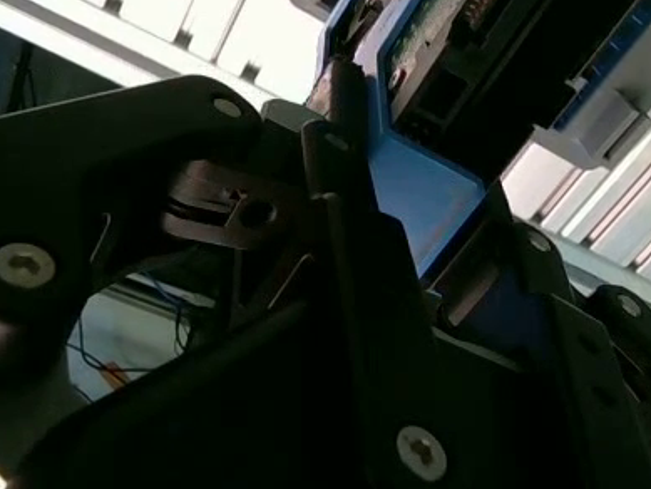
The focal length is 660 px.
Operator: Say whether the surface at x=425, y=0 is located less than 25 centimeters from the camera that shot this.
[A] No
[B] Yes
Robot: [B] Yes
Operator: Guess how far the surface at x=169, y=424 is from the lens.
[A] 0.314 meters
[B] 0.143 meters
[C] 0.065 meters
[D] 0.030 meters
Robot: [C] 0.065 meters
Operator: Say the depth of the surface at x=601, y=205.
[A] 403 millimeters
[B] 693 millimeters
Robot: [A] 403 millimeters
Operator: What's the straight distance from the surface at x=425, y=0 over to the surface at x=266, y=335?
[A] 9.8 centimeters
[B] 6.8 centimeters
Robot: [A] 9.8 centimeters
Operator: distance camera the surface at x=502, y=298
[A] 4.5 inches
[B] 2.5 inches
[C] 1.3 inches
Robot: [A] 4.5 inches
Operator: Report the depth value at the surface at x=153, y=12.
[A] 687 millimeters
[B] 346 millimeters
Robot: [B] 346 millimeters
